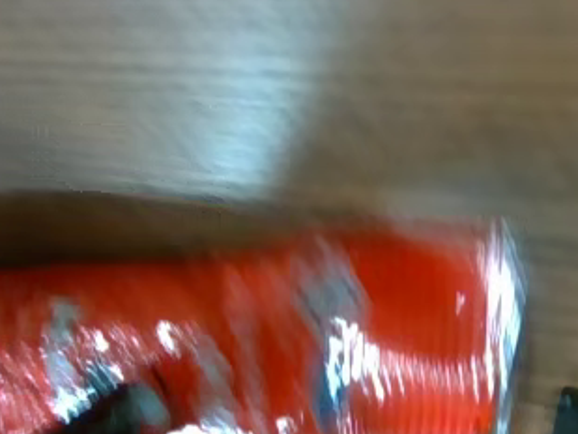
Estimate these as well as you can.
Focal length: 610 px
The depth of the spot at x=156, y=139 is 10 centimeters.
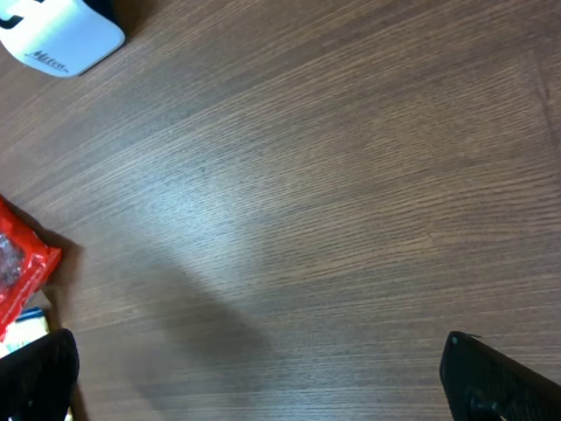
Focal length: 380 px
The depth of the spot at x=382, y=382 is 27 centimeters.
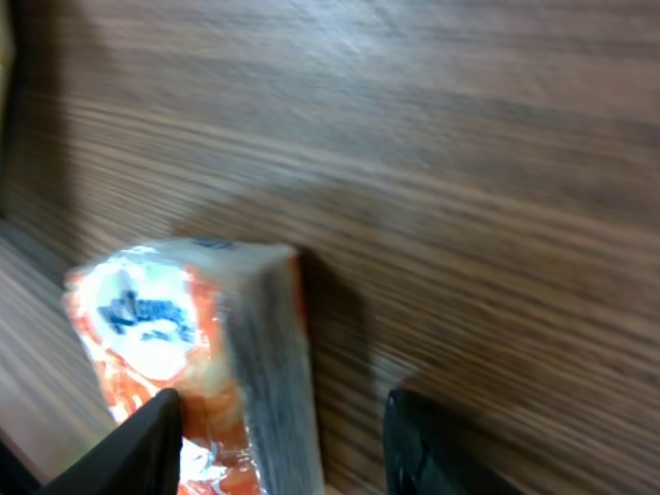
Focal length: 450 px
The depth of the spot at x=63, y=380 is 20 centimeters.
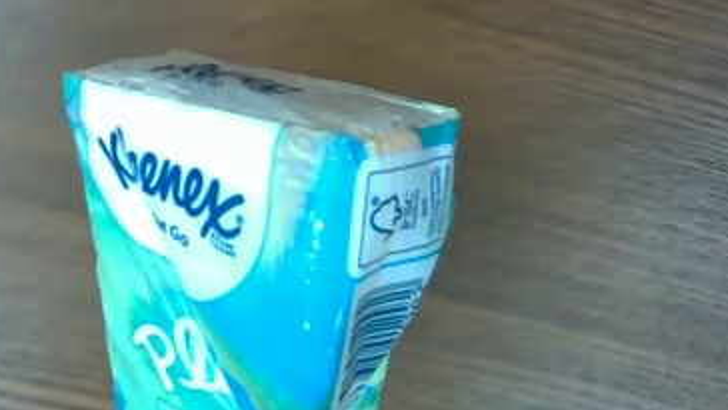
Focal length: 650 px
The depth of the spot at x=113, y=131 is 8 centimeters.
